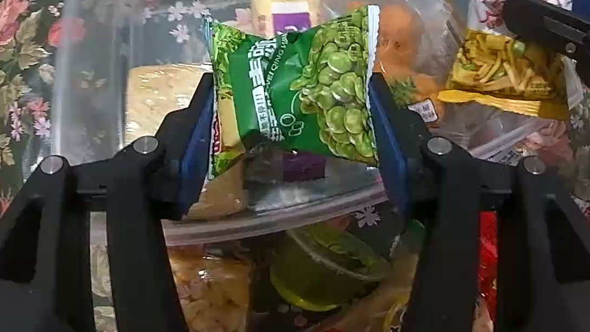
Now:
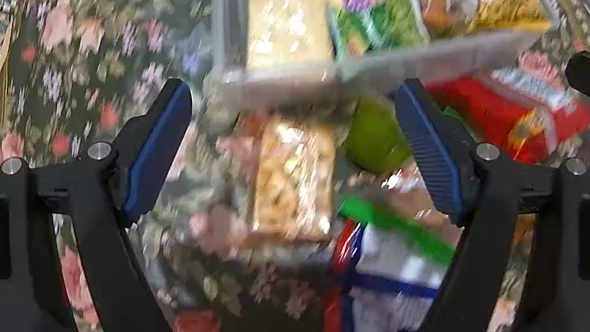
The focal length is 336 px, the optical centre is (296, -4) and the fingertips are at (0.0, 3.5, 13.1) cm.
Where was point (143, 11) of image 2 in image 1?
[29, 85]
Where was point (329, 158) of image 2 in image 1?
[241, 305]
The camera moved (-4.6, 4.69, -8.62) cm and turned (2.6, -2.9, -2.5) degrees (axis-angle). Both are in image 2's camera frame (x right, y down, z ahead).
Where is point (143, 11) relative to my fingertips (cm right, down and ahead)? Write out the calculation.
Same point in image 1: (29, 85)
Lens distortion: too large to triangulate
Estimated depth ≈ 26.0 cm
Right of the camera ≈ -12.8 cm
Down from the camera ≈ 1.3 cm
Offset = (right, down, depth) - fingertips = (-12.8, 1.3, 26.0) - (0.0, 3.5, 13.1) = (-12.8, -2.2, 12.9) cm
Between the fingers? no
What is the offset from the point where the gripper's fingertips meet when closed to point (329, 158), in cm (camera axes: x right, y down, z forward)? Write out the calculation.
Same point in image 1: (241, 305)
Lens distortion: too large to triangulate
Estimated depth ≈ 18.0 cm
Right of the camera ≈ 1.9 cm
Down from the camera ≈ 9.6 cm
Offset = (right, down, depth) - fingertips = (1.9, 9.6, 18.0) - (0.0, 3.5, 13.1) = (1.9, 6.1, 4.9) cm
Between the fingers? no
